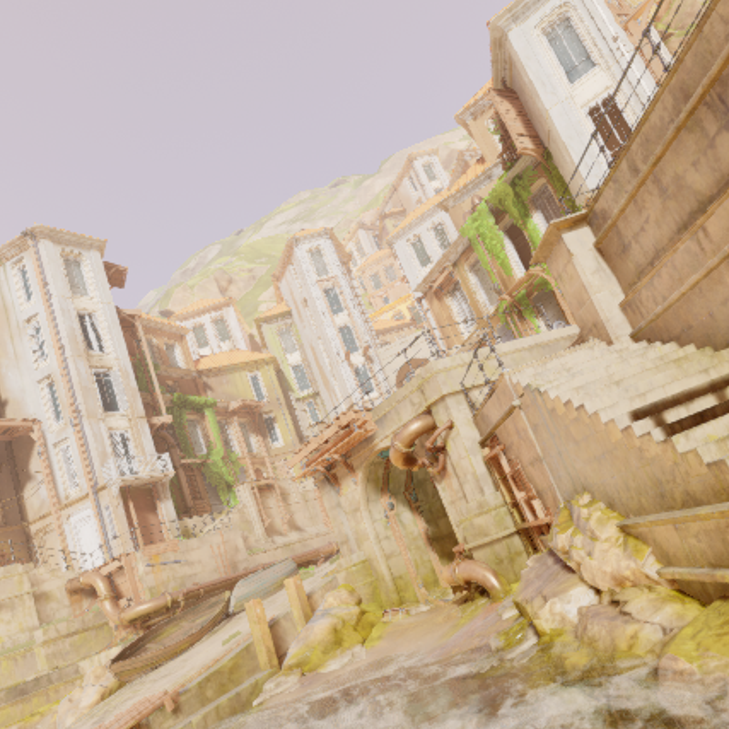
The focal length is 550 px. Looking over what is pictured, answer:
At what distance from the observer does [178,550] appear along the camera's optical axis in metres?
23.9

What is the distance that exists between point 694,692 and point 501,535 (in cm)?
788

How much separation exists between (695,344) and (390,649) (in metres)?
10.7

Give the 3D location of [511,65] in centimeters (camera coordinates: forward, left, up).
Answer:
(2393, -634, 1252)

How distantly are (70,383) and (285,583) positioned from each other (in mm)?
20063

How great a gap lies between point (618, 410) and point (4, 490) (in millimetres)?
33416

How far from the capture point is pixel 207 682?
45.5 feet

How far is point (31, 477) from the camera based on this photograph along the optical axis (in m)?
31.3

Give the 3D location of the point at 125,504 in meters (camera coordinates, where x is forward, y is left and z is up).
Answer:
(29.71, 12.58, -7.58)

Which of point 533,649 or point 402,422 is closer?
point 533,649

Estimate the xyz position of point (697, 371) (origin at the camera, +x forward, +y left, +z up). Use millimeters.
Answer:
(8202, -5262, -116)

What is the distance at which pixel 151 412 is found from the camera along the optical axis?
36550mm

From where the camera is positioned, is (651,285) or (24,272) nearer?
(651,285)

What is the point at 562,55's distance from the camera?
70.8 ft

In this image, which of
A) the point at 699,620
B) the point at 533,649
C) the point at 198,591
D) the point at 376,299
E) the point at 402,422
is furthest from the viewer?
the point at 376,299

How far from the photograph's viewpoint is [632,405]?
25.4ft

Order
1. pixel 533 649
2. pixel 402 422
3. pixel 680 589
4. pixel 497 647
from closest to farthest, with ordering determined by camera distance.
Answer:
pixel 680 589, pixel 533 649, pixel 497 647, pixel 402 422

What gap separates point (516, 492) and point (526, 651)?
4303 millimetres

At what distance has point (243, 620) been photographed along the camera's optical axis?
20.0m

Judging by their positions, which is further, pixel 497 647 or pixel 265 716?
pixel 265 716

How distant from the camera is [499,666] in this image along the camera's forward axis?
8.75 meters

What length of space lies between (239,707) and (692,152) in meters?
15.3

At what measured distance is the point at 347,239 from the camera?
79.7 meters
